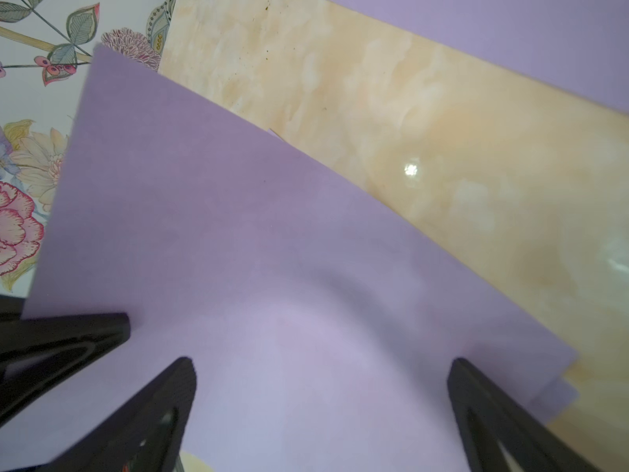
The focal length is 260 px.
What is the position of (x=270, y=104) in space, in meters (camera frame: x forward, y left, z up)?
(0.198, 0.033, 0.093)

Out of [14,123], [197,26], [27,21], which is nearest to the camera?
[197,26]

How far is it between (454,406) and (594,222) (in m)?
0.073

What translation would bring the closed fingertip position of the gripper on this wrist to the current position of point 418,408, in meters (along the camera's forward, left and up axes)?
(0.011, -0.039, -0.017)

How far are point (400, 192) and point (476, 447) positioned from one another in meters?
0.090

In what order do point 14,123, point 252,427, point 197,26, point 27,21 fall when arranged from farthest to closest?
point 14,123
point 27,21
point 197,26
point 252,427

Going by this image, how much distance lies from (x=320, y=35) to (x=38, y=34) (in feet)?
1.374

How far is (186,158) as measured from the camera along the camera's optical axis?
10.2cm

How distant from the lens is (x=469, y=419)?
0.087 meters

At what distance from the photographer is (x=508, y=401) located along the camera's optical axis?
7.4 cm

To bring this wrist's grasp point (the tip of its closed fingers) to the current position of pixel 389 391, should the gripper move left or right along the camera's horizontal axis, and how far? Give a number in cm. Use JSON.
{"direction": "right", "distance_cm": 3.0}

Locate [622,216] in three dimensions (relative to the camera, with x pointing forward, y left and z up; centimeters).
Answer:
(7.5, -9.1, 0.5)

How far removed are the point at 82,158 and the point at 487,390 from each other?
0.467 feet

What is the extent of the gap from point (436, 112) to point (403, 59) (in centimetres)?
3.4

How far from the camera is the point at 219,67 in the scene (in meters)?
0.260

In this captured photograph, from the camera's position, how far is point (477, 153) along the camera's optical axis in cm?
10.1

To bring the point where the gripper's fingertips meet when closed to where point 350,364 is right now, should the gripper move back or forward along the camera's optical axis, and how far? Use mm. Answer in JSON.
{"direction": "forward", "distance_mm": 35}

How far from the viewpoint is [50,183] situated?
420 mm

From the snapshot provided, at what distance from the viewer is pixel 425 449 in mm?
103

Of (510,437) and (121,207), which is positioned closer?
(510,437)

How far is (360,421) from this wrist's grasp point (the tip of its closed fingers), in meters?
0.047

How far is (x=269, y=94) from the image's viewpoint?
0.199m

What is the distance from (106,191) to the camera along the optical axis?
0.093 metres

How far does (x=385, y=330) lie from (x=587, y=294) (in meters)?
0.071

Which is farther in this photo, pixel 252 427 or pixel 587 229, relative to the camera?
pixel 252 427

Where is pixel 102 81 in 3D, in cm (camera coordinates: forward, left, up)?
(7.9, 6.3, 4.3)

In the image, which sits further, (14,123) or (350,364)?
(14,123)
